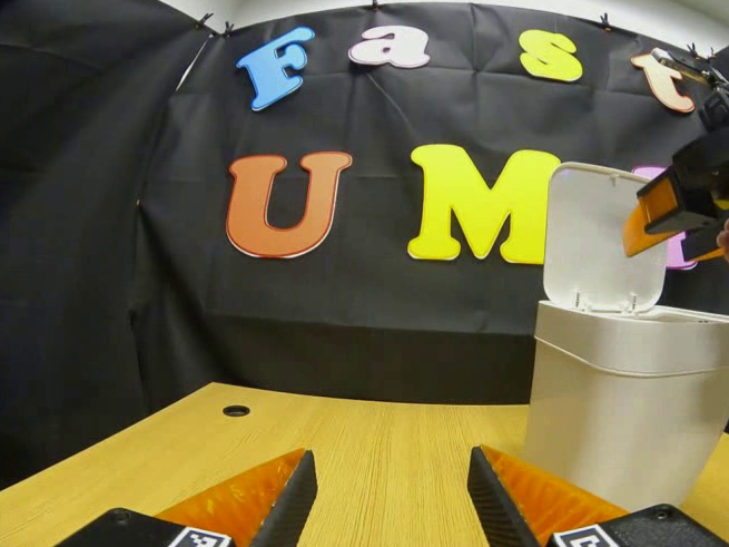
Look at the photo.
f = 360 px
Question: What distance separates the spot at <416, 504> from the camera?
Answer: 308mm.

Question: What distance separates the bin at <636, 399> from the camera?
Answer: 180mm.

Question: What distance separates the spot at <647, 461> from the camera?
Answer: 172mm.

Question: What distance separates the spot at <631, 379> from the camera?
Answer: 183mm.

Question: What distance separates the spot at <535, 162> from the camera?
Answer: 690mm.

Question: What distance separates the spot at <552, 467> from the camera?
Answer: 248mm.

